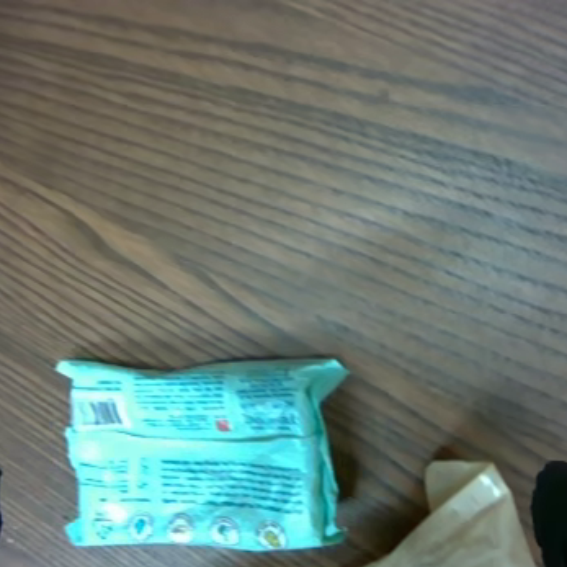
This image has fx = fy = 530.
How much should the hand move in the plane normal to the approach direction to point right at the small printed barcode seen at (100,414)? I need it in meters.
Left by 0.077 m, down by 0.069 m

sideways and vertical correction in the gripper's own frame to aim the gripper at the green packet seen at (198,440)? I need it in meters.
Left by 0.033 m, down by 0.070 m

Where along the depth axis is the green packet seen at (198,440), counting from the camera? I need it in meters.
0.211 m

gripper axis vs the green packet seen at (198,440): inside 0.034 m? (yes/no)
No

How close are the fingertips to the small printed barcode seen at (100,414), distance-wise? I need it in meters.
0.151 m

